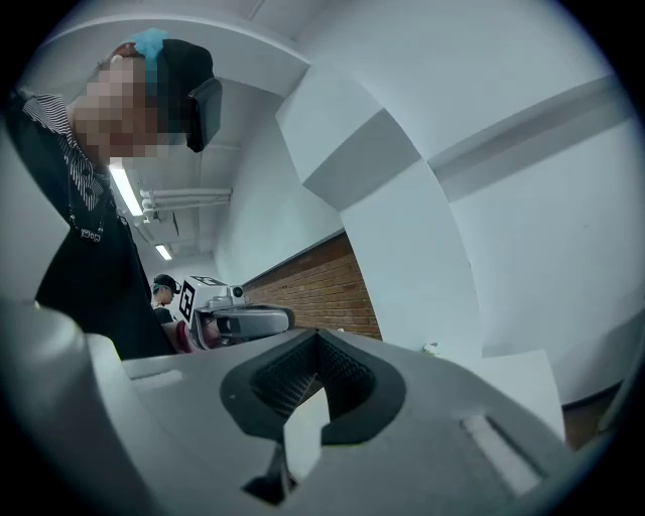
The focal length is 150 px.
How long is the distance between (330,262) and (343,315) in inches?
12.91

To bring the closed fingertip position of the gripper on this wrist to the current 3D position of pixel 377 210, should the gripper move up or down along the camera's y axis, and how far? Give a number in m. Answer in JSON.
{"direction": "up", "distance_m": 0.203}

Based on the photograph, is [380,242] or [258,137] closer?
[380,242]

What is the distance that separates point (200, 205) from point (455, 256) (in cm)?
240.0

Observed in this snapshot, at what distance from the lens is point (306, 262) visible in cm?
99.3

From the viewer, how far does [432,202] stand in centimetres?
33.0

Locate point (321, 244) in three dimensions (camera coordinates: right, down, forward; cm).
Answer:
(-0.7, -6.8, 85.9)

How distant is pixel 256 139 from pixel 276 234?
2.921 ft

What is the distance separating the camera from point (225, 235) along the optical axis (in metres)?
1.99

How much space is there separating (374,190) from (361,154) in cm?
12.3

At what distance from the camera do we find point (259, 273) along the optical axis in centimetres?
128.4

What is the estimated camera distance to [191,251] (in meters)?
3.04

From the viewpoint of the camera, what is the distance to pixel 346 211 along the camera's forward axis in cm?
54.9

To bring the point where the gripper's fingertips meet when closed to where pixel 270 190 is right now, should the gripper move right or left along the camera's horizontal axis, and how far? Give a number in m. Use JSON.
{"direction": "left", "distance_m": 0.348}

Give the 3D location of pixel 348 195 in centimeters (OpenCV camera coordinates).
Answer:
(8.8, -21.7, 51.0)

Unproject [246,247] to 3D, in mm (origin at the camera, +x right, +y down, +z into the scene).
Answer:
(-755, -88, 1401)

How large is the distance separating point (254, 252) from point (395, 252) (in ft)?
3.86

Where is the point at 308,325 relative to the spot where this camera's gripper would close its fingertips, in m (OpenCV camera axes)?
(-0.106, 0.492, 1.035)

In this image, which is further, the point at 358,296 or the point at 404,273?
the point at 358,296

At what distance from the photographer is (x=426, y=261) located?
0.36m

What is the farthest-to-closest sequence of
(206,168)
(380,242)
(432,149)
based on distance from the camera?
(206,168)
(380,242)
(432,149)

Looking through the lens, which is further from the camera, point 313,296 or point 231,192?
point 231,192

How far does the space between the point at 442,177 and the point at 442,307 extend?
0.36 metres

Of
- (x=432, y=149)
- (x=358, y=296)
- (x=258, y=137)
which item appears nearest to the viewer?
(x=432, y=149)

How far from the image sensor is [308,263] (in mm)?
982

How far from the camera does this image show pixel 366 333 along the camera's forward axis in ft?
2.49

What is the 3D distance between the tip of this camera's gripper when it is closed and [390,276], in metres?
0.41
